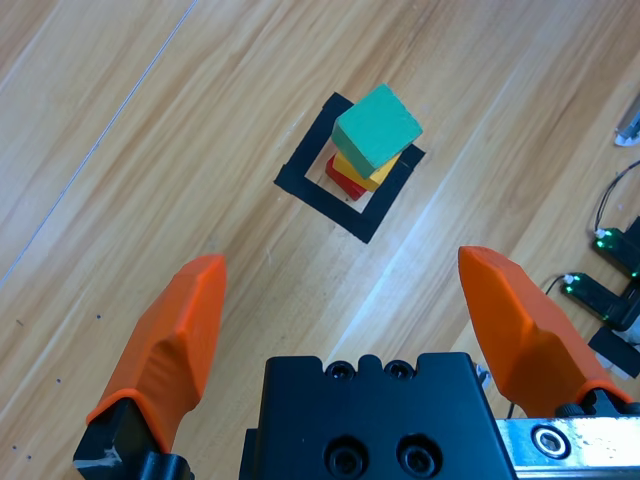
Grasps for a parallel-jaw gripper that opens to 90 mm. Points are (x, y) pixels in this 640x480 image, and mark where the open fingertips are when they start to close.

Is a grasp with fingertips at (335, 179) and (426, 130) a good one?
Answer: Yes

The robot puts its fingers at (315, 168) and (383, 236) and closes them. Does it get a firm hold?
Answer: No

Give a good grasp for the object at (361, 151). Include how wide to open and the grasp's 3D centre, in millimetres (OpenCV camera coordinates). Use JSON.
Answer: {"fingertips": [[349, 84], [391, 198]], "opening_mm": 85, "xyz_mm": [36, -71, 275]}

